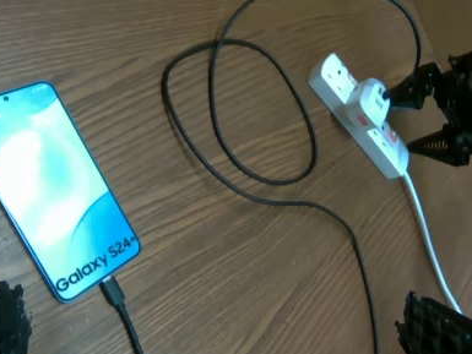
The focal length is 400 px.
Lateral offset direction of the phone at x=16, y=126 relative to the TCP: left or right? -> left
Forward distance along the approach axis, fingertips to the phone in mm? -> 205
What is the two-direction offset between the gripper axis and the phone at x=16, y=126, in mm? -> 147 to the left, 26 down
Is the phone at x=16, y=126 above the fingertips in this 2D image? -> yes
